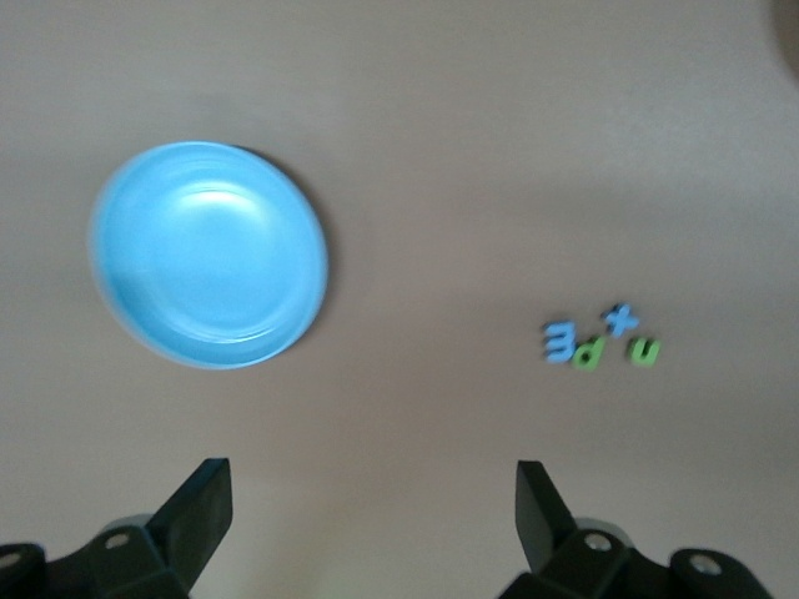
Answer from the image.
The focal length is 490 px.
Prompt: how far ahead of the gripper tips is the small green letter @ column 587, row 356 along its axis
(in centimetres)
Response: 29.7 centimetres

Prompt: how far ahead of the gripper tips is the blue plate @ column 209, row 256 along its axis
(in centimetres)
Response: 27.3 centimetres

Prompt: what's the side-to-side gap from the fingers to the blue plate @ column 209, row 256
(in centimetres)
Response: left 16.3 centimetres

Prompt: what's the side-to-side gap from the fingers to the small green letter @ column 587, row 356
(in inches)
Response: right 7.3 inches

